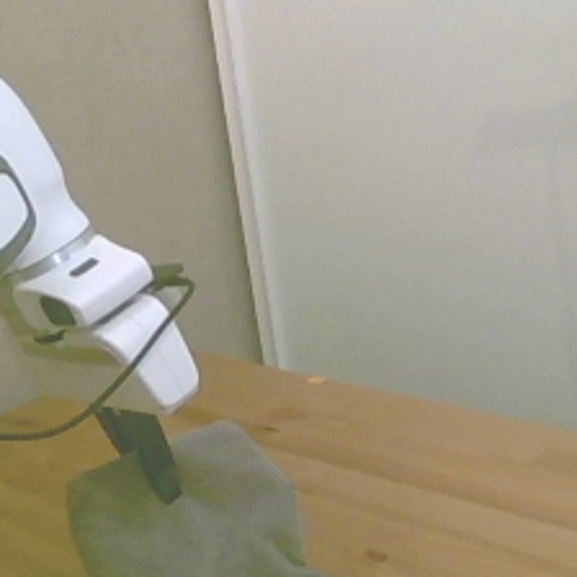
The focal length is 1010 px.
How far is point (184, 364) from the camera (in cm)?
68.5
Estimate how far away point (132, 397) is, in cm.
70.1
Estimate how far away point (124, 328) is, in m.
0.667
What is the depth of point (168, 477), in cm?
77.8
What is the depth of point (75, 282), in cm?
67.8
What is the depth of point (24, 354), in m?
0.798
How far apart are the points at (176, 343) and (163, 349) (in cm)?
1.1
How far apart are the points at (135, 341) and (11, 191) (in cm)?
12.5
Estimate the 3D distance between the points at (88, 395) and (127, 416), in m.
0.034
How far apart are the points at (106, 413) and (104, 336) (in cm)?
12.3
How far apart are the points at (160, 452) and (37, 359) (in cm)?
12.0
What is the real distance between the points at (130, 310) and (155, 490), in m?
0.179
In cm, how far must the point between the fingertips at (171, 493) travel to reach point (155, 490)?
1.6
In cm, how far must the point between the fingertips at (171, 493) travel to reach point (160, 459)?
3.7
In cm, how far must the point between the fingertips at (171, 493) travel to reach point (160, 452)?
4.2
